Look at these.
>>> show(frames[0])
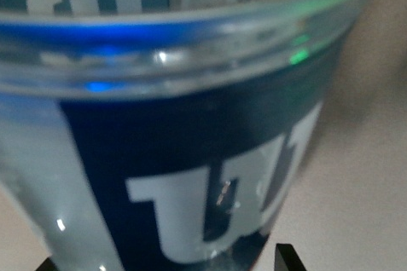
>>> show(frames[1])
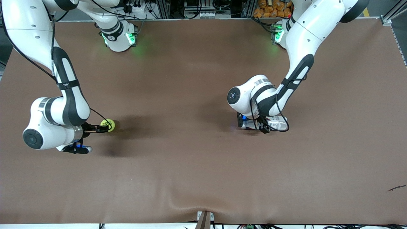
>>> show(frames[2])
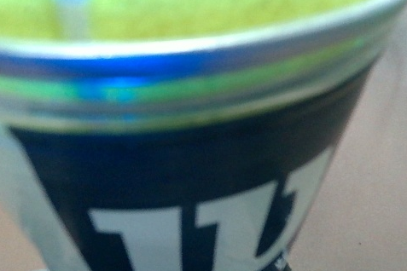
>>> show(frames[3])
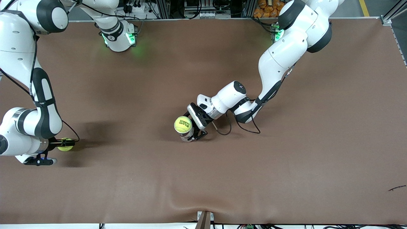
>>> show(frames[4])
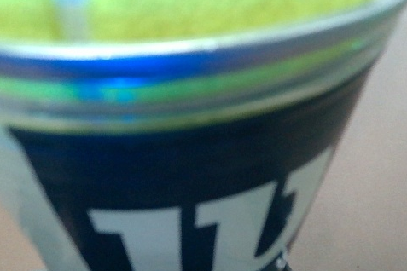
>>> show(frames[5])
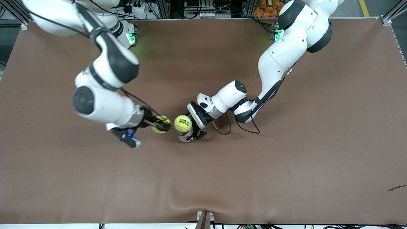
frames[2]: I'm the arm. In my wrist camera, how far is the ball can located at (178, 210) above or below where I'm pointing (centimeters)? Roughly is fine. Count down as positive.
-6
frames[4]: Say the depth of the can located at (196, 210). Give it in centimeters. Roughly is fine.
6
